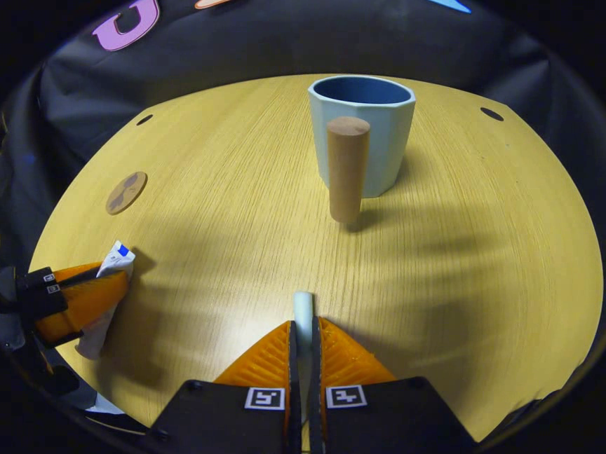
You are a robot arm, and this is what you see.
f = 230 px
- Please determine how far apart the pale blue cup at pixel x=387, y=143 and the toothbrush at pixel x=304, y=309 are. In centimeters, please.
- 14.3 centimeters.
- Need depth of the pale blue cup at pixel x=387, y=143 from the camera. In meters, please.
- 0.142 meters.
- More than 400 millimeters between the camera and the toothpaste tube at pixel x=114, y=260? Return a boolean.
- False
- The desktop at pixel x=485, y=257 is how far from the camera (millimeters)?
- 146 millimeters.
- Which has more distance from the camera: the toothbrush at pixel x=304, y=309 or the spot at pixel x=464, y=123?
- The spot at pixel x=464, y=123.
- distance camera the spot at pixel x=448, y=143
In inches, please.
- 8.9 inches.
